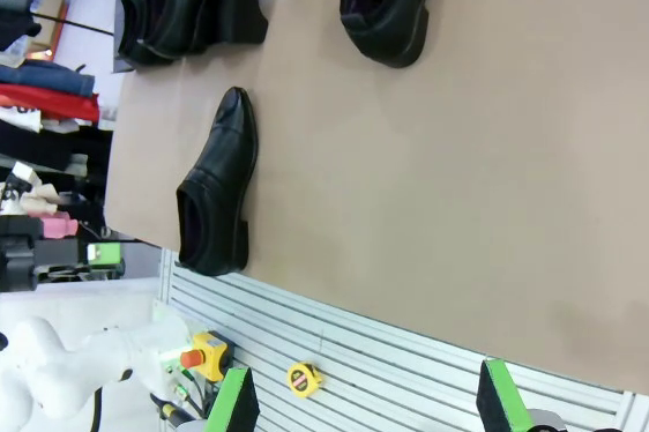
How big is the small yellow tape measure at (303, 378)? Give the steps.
Actual span ≈ 5.4 cm
Endpoints: (295, 365), (312, 391)
Span in pixels = √((312 − 295)² + (391 − 365)²) = 31 px
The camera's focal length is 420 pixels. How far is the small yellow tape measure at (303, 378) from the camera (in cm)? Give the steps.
Depth = focal length × actual span / span in pixels = 420 × 5.4 / 31 = 73.2 cm
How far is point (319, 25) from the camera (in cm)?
51.1
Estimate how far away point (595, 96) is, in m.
0.335
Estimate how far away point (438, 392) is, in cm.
58.1
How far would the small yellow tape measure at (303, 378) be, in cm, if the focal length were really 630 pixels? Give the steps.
Depth = focal length × actual span / span in pixels = 630 × 5.4 / 31 = 109.7 cm
